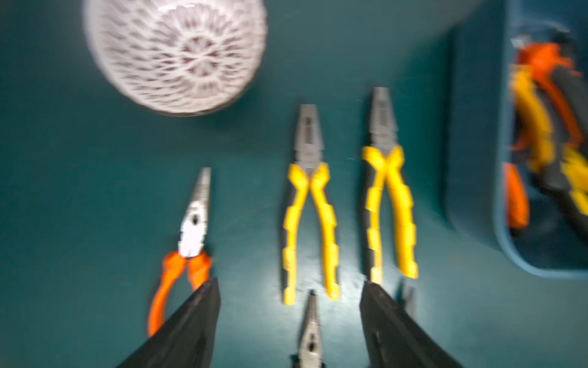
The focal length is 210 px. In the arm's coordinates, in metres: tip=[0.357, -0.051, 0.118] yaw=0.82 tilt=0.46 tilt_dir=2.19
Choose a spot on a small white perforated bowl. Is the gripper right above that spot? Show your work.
Small white perforated bowl: at (174, 54)
Where the gripper would land: (279, 231)
Offset right in the image: about -0.089 m
Offset up in the image: about 0.148 m
Image right, in the arm's axes = (cos(yaw), sin(yaw)) = (cos(0.82), sin(0.82)) = (0.682, 0.731)
Image up, in the arm's axes = (-sin(yaw), cos(yaw)) = (-0.731, 0.682)
Move = offset right * image right + offset up * image up = -0.089 * (0.682, 0.731) + 0.148 * (-0.731, 0.682) = (-0.169, 0.036) m
Target = tip + move = (0.357, -0.051) + (-0.169, 0.036) = (0.188, -0.015) m
Length of the move = sqrt((-0.169)^2 + 0.036^2) = 0.173 m
Lined up (within 0.02 m)? 0.173 >= 0.02, so no
